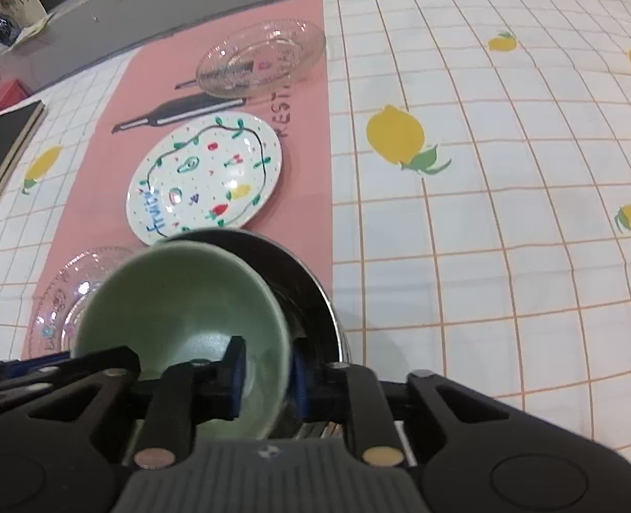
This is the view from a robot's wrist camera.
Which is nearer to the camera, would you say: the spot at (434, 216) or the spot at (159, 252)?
The spot at (159, 252)
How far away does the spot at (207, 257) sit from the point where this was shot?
14.5 cm
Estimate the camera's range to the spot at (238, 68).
40.3 cm
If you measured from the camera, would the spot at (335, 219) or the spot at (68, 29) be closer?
The spot at (335, 219)
